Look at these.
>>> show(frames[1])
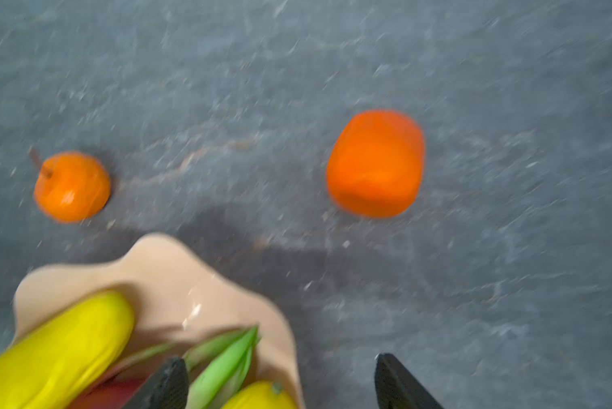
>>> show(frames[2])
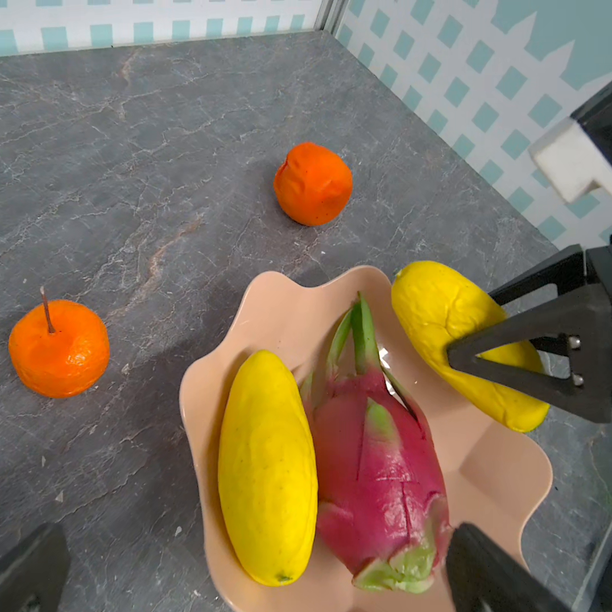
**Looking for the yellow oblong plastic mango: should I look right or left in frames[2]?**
right

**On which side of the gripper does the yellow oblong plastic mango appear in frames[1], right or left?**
left

